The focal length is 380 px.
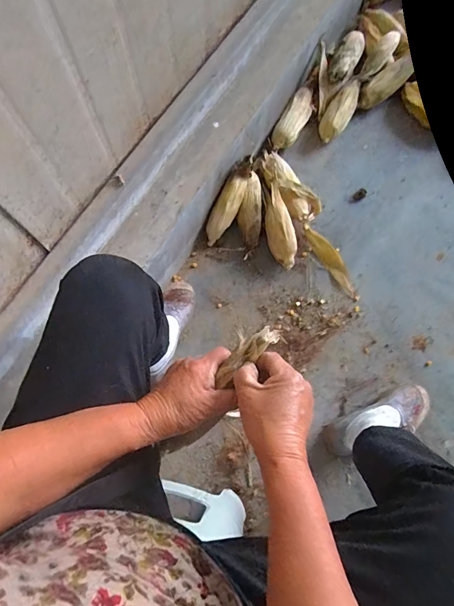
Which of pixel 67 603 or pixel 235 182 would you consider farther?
pixel 235 182

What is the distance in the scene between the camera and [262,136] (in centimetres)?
86.7

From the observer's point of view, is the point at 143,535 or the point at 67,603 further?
the point at 143,535

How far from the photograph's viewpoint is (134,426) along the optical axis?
1.186 ft

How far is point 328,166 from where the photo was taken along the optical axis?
0.93 meters

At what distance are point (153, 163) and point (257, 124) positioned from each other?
10.27 inches

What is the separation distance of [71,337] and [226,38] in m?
0.62

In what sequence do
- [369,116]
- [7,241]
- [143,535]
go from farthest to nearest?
[369,116] > [7,241] > [143,535]

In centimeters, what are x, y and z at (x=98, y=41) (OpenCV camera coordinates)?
(-15.3, -31.1, 45.3)

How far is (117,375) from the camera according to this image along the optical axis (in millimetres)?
394

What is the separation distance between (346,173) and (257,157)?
8.71 inches

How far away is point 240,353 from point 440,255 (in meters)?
0.71

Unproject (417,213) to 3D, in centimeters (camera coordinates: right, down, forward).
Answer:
(45.3, -21.4, 90.6)

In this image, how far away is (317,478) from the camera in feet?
2.56

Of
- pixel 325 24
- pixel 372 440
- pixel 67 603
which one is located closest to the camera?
pixel 67 603

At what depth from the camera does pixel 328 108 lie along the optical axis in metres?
0.92

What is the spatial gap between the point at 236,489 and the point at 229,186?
62.8cm

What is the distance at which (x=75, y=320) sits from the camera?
0.40m

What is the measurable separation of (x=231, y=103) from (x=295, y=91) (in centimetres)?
25.4

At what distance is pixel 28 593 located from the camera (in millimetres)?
209

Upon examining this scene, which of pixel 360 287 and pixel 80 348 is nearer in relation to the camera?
pixel 80 348

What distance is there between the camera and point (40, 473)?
0.32m

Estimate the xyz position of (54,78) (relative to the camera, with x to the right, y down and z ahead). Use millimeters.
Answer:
(-198, -258, 437)
